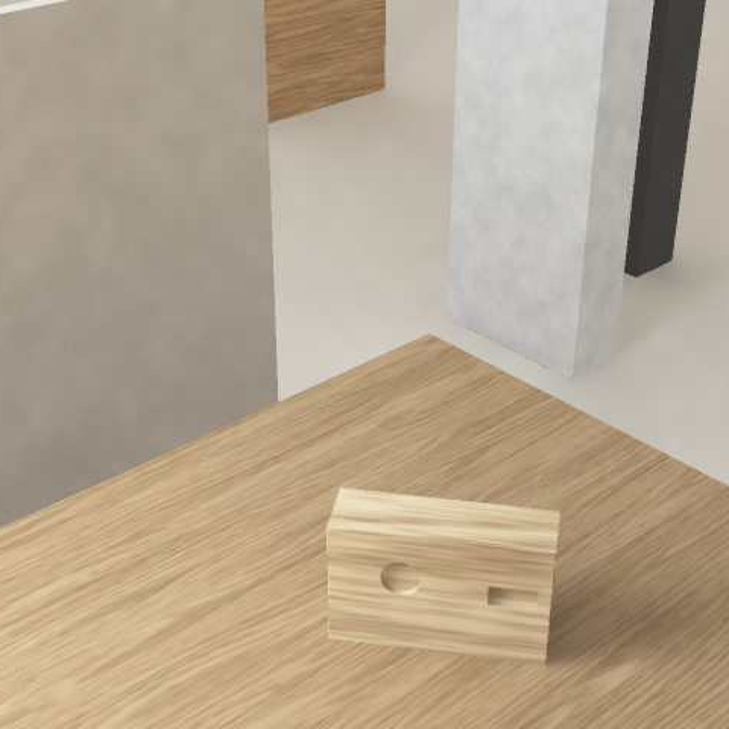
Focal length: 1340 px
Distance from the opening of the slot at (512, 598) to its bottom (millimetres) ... 8
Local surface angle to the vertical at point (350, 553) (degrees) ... 0
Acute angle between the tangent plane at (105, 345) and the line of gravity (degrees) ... 0
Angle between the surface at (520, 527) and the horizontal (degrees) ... 0
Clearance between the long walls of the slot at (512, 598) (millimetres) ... 15
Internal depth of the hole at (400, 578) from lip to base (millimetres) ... 4
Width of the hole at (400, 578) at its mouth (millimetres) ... 27
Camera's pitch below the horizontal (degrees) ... 30
